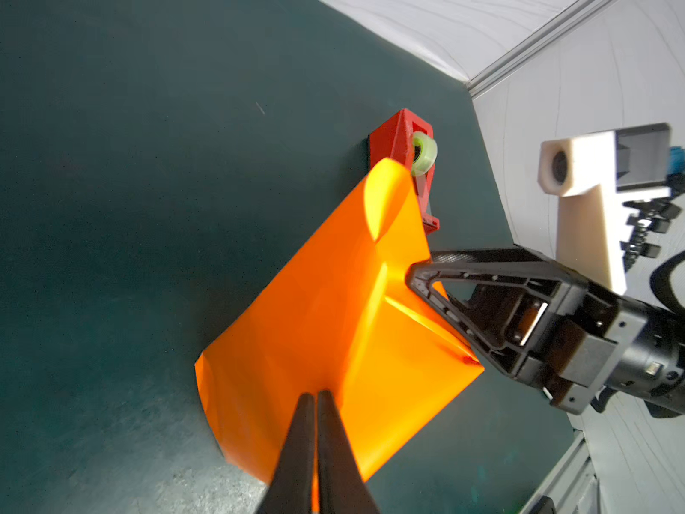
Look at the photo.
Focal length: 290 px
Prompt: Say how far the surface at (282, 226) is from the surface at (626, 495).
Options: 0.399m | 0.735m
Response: 0.735m

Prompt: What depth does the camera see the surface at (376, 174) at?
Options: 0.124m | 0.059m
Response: 0.124m

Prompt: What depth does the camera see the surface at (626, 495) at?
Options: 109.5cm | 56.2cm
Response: 56.2cm

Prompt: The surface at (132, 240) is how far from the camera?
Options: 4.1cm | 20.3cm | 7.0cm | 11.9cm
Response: 20.3cm

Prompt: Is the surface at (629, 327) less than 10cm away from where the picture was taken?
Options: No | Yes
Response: No

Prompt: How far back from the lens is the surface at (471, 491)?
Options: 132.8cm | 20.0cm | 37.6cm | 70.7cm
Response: 37.6cm

